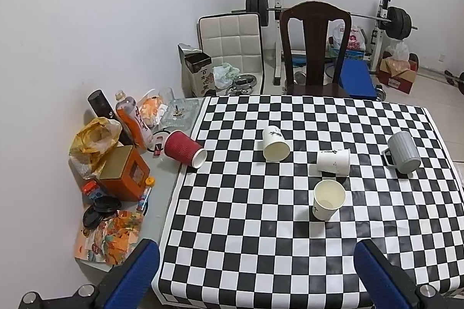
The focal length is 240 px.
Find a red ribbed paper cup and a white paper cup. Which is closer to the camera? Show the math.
Red ribbed paper cup: at (179, 147), depth ≈ 62.4 cm
White paper cup: at (329, 192), depth ≈ 48.8 cm
Compare the depths: 48.8 < 62.4
Answer: white paper cup
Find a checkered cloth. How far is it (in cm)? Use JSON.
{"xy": [244, 246], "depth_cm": 52.0}
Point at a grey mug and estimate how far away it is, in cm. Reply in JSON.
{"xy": [401, 147], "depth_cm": 56.6}
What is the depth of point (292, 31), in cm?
210.4
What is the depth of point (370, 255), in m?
0.09
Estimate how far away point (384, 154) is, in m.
0.64
